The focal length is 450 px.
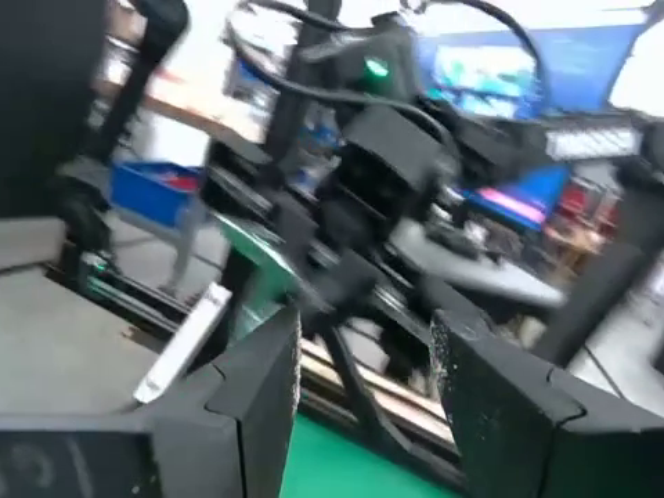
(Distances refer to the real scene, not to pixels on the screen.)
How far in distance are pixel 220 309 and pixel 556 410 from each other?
473 mm

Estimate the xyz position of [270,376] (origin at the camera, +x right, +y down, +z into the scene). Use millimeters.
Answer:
(-10, 22, 75)

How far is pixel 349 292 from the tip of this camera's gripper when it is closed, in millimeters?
146

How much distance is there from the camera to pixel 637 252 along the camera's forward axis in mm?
415

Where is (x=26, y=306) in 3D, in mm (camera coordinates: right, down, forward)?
(-379, 71, 544)

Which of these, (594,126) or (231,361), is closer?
(231,361)

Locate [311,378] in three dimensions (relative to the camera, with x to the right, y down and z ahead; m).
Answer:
(-0.023, 0.146, 0.505)

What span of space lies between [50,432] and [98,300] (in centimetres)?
64.0

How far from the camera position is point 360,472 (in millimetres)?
459

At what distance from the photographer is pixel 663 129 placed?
0.397 metres

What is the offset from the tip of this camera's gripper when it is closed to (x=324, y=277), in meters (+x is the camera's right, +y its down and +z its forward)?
(-0.013, -0.003, 0.143)

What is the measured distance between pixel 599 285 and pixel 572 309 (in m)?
0.034

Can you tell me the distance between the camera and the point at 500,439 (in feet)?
0.248

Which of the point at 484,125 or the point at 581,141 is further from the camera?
the point at 581,141

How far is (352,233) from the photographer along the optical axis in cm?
26.4

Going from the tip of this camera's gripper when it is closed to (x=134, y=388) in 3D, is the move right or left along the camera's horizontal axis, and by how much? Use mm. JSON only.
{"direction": "left", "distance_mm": 220}

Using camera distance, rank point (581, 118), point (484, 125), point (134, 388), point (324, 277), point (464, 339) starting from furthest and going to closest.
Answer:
point (134, 388) → point (581, 118) → point (484, 125) → point (324, 277) → point (464, 339)

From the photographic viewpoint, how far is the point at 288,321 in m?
0.096

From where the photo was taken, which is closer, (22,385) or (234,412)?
(234,412)

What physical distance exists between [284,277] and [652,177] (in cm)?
36.8

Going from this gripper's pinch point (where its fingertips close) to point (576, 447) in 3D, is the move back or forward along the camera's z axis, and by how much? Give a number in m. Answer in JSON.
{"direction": "back", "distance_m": 0.053}

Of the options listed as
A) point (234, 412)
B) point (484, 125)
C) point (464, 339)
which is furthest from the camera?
point (484, 125)

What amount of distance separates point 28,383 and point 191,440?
1.605ft

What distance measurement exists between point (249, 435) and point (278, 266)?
17.7 centimetres

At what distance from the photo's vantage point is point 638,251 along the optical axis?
41.5 centimetres

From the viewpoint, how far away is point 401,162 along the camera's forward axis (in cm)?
23.6

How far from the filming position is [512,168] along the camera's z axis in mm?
350
